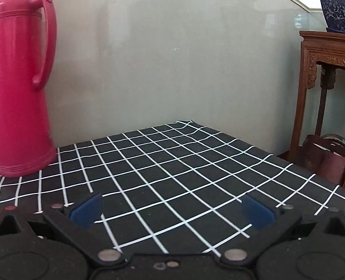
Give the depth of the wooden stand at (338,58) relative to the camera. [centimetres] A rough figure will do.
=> About 53 cm
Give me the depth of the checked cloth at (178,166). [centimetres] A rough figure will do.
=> About 33 cm
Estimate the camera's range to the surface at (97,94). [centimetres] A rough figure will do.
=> About 45 cm
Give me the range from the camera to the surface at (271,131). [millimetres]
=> About 857 mm
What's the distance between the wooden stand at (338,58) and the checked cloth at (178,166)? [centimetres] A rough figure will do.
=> About 68 cm
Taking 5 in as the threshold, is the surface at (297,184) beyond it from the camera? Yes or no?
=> Yes
